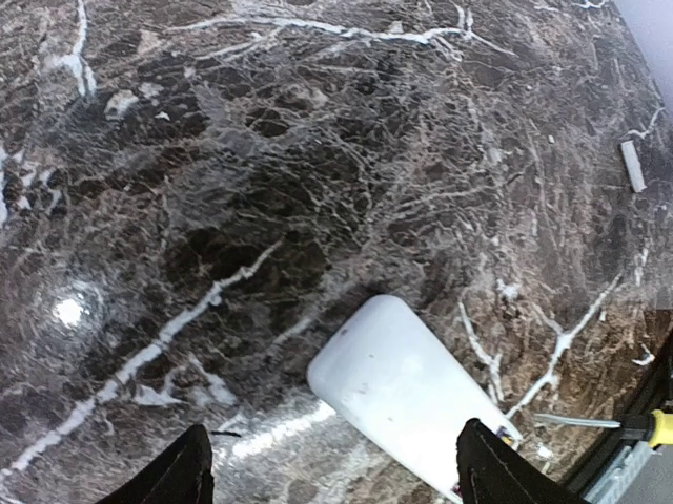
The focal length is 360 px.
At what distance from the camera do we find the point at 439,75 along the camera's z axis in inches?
7.37

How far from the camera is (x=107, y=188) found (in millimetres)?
133

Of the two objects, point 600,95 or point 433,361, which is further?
point 600,95

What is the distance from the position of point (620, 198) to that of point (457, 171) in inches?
7.64

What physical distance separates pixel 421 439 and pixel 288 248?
10.6cm

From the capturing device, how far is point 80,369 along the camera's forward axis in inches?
4.84

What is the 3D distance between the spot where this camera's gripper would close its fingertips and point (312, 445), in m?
0.068

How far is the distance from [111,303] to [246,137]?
0.304 feet

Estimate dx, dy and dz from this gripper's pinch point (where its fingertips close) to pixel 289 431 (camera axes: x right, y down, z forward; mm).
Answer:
(-19, 26, 55)

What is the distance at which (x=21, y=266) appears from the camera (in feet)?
0.387

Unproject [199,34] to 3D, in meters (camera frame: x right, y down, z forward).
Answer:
(-0.063, -0.109, 0.148)

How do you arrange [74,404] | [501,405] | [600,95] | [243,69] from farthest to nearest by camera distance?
[600,95] > [501,405] > [243,69] > [74,404]

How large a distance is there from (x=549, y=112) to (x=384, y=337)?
209mm

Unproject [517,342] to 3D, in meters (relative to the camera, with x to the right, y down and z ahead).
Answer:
(0.113, 0.053, 0.189)

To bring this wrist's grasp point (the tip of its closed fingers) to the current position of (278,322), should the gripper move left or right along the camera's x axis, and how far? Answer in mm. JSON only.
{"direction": "left", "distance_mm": 23}

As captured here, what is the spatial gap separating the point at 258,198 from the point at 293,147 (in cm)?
2.9

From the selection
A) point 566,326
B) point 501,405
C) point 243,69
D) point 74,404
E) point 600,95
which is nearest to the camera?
point 74,404

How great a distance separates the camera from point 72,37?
0.128 metres

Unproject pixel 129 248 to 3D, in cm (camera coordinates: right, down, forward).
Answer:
(-8.2, -0.2, 13.4)

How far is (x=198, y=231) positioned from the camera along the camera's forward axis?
5.64 inches

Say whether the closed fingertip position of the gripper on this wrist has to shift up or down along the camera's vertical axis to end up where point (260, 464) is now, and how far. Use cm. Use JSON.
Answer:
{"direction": "down", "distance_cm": 4.2}

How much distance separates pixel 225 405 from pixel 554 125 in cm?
27.4

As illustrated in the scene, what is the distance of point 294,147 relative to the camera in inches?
6.24

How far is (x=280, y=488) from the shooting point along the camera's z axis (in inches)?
5.64

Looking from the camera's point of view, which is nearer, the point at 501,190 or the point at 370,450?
the point at 370,450

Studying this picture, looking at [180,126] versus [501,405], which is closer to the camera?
[180,126]

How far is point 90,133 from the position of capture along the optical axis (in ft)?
0.430
